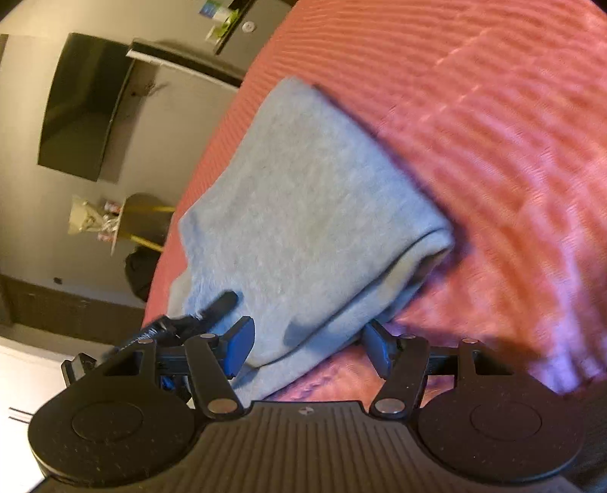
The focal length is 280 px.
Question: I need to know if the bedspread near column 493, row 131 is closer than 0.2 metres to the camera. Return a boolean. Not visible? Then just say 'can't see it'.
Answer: true

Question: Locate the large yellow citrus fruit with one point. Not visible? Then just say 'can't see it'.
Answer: can't see it

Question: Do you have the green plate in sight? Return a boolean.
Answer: false

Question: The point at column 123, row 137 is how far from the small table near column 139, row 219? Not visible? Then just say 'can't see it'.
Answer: 0.7 metres

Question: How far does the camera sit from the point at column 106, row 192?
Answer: 1.8 metres

